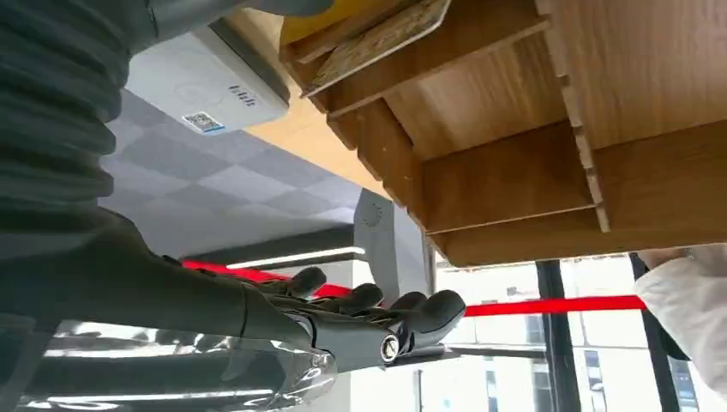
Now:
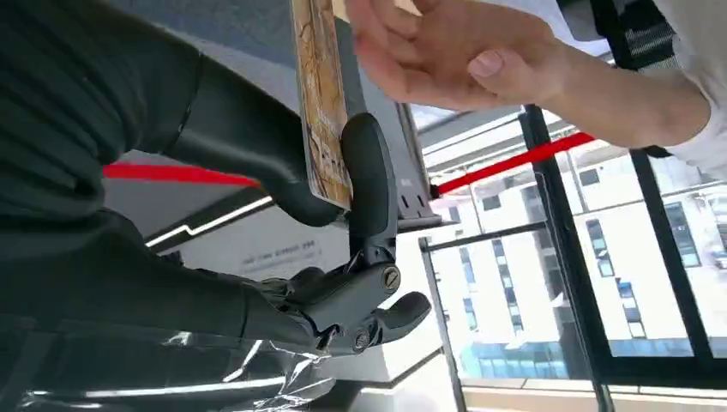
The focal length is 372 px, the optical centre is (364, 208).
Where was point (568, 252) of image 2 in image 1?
[564, 391]
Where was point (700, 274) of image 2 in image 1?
out of view
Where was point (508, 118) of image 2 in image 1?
hidden
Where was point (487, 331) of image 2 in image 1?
out of view
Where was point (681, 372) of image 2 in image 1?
out of view
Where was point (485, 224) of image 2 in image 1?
[482, 338]
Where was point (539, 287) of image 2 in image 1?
out of view
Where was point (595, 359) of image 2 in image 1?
out of view
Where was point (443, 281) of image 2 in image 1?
[428, 389]
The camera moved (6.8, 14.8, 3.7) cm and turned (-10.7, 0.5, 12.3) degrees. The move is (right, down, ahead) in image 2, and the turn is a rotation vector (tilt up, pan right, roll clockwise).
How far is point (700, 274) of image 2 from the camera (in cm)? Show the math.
In image 1: out of view, so can't triangulate
Estimated depth ~ 281.7 cm
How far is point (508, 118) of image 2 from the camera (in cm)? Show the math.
In image 1: hidden, so can't triangulate
Estimated depth ~ 329.4 cm
